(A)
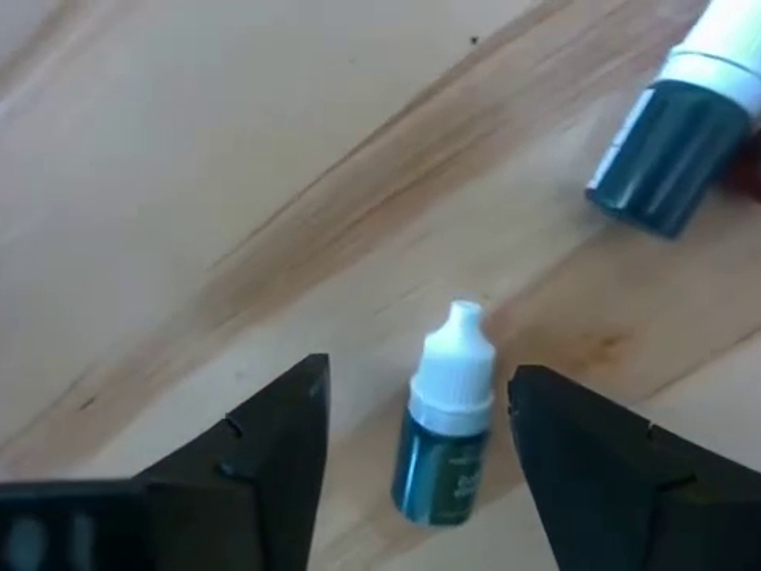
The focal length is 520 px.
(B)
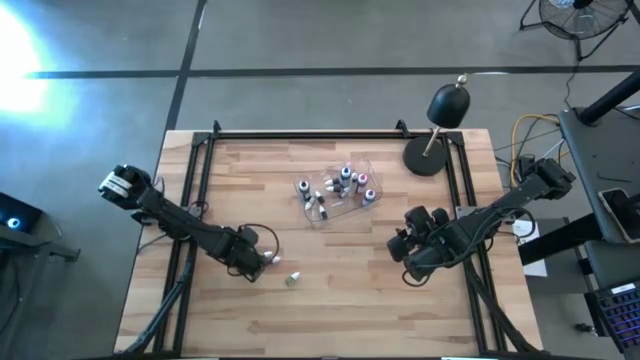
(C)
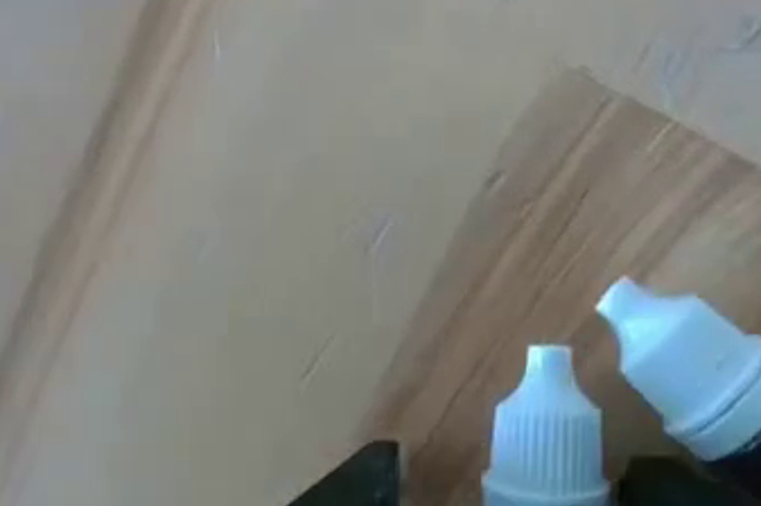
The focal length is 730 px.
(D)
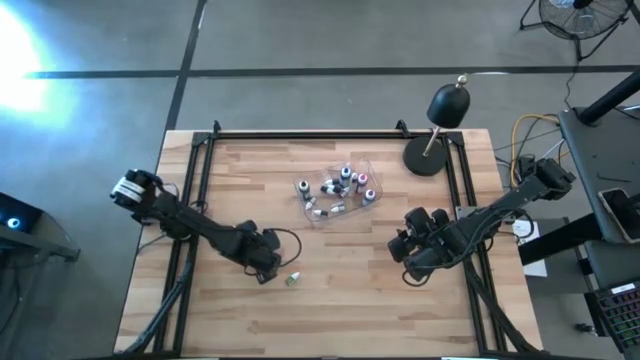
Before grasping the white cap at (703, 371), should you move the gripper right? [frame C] yep
